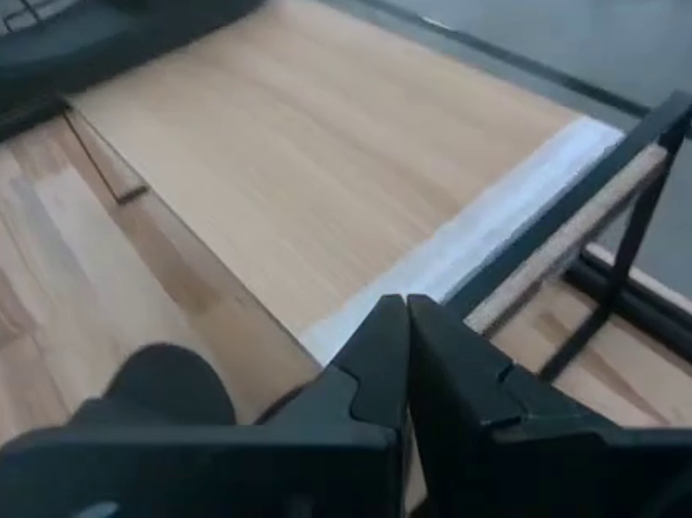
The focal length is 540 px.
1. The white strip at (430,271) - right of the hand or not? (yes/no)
Yes
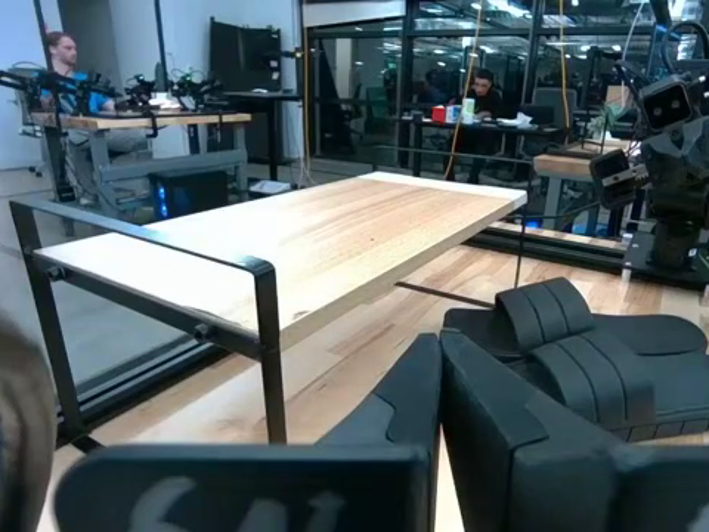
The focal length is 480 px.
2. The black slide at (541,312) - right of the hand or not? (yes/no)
Yes
